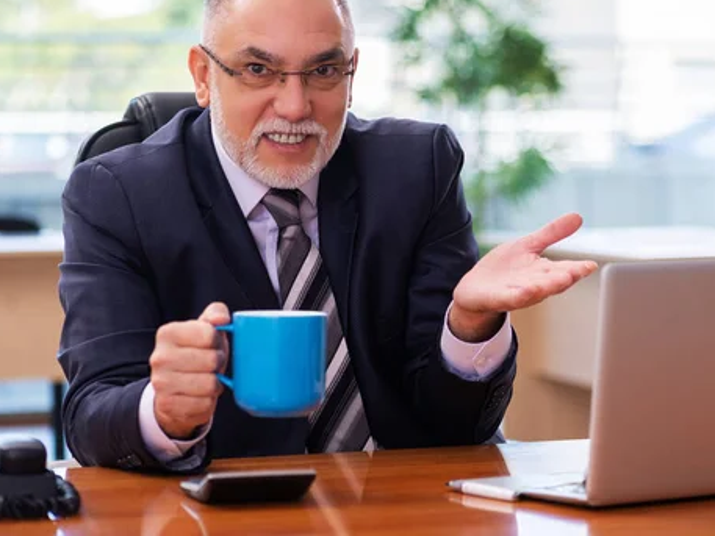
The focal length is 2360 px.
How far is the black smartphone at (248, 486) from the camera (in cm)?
227.9
